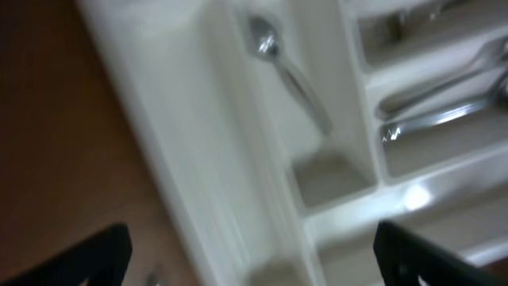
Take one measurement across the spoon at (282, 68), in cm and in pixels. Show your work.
Actual size ≈ 12.8 cm
Opposite edges: (250, 17), (322, 133)
Size in the image = √((322 - 250)² + (133 - 17)²) = 137 px
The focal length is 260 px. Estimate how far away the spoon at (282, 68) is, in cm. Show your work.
Depth = focal length · actual size / size in the image = 260 · 12.8 / 137 = 24.3 cm
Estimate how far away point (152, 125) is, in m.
0.217
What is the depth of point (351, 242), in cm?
29.2
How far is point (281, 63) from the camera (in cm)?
24.0
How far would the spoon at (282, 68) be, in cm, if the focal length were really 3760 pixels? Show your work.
Depth = focal length · actual size / size in the image = 3760 · 12.8 / 137 = 351.3 cm
